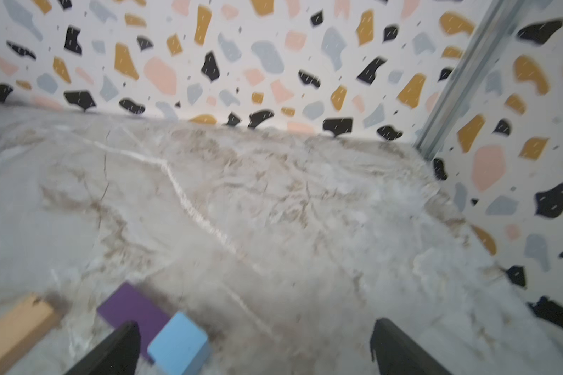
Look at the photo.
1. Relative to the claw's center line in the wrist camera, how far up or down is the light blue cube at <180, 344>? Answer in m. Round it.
Shift 0.07 m down to line up.
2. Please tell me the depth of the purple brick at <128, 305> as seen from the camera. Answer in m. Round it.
Roughly 0.19 m from the viewpoint.
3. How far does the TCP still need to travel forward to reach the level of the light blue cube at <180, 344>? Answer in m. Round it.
Still 0.04 m.
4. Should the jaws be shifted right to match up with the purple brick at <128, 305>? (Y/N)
N
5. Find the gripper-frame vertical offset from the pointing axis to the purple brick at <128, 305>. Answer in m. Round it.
The gripper should go 0.07 m down.
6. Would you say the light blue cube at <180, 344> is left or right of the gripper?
Confirmed: left.
